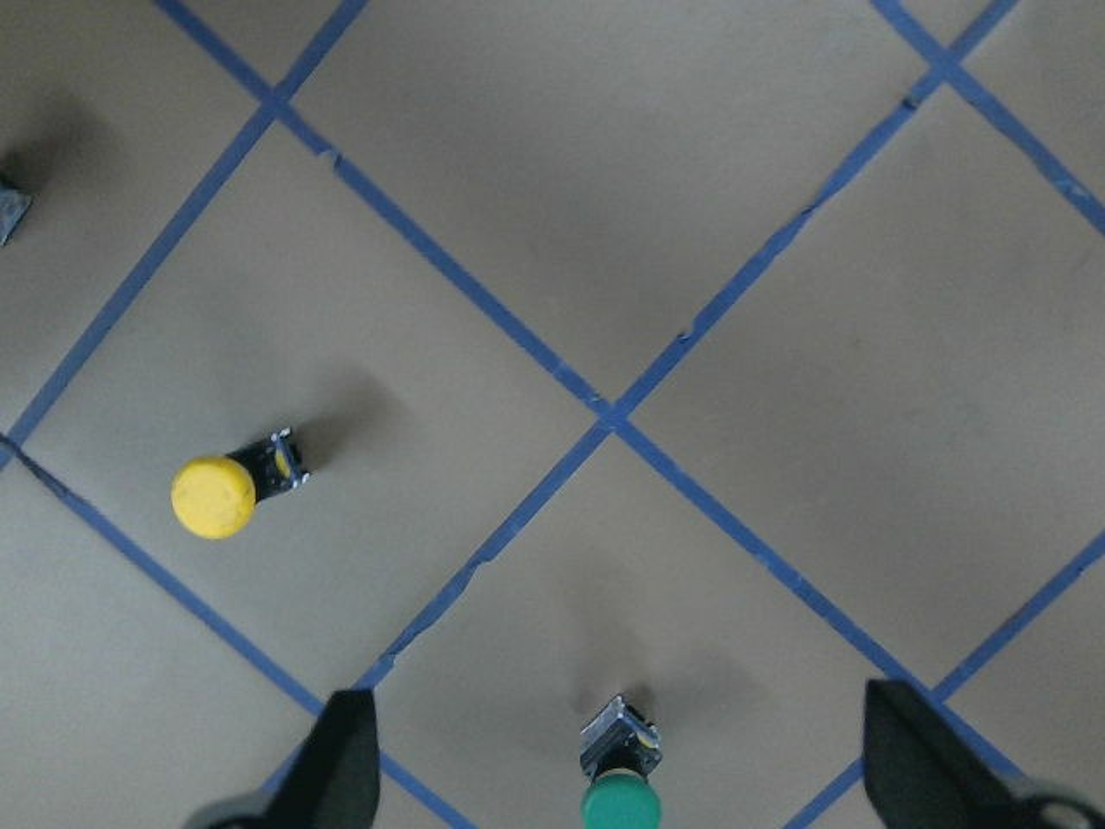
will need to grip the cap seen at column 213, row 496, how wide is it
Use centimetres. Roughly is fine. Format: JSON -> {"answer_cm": 4}
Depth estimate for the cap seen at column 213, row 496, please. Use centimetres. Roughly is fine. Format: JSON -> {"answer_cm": 37}
